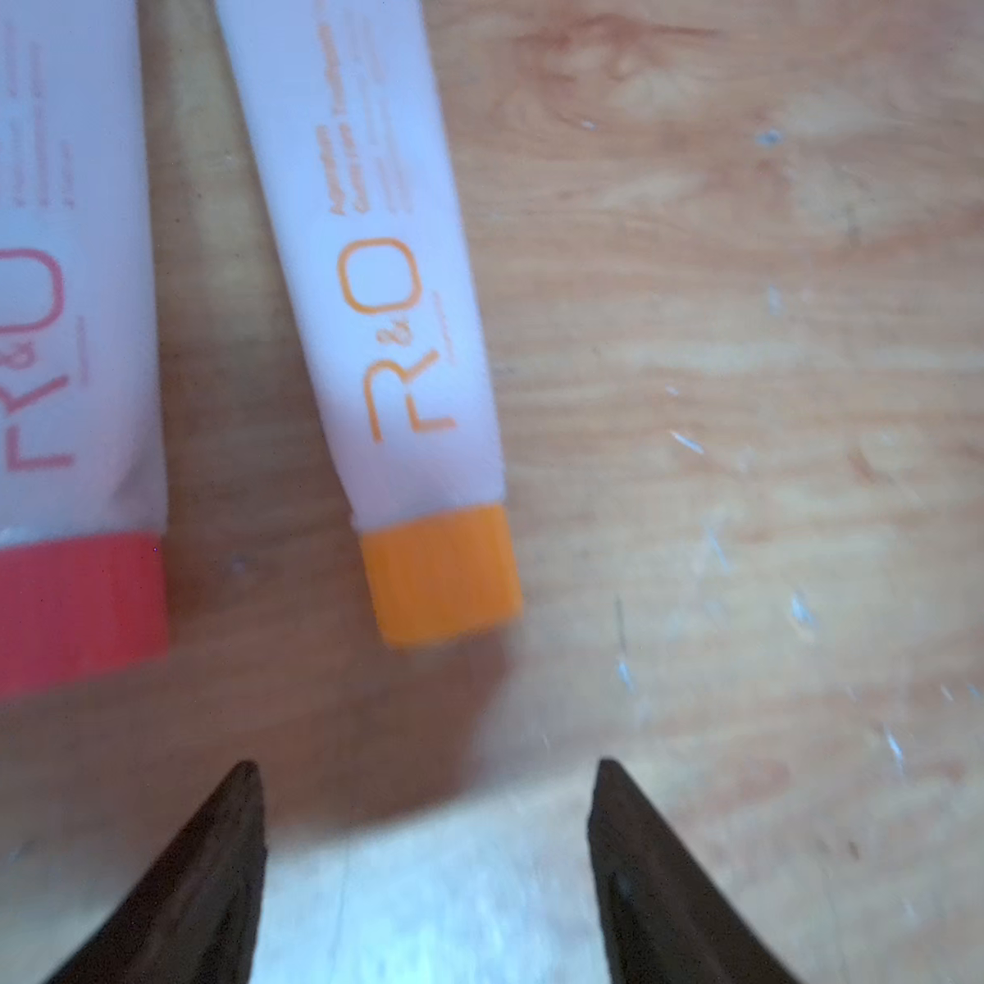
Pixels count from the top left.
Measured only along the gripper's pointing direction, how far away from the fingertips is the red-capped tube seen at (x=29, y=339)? 2.2 cm
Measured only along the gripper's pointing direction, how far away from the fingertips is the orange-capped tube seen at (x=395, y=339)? 3.6 cm
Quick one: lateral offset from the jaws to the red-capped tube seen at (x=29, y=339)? left 6.0 cm
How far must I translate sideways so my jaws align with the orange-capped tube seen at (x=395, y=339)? left 0.4 cm
